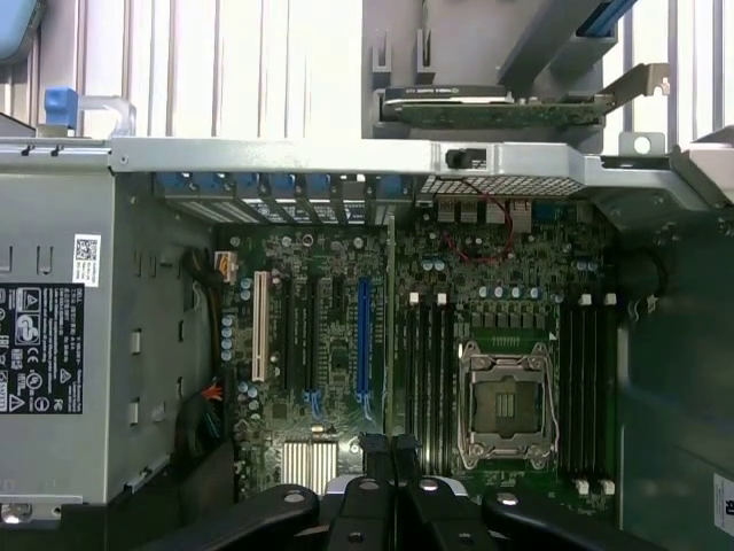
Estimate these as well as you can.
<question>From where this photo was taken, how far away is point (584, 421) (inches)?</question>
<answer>14.3 inches</answer>
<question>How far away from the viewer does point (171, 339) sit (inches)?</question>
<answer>11.5 inches</answer>
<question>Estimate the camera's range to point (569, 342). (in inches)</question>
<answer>14.4 inches</answer>
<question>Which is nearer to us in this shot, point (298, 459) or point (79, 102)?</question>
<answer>point (79, 102)</answer>
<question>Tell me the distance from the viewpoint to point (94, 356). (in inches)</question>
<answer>8.7 inches</answer>
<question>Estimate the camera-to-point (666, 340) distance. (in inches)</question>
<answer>12.3 inches</answer>
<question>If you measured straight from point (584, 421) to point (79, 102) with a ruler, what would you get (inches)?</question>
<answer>16.4 inches</answer>
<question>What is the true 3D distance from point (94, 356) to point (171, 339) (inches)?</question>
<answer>2.8 inches</answer>
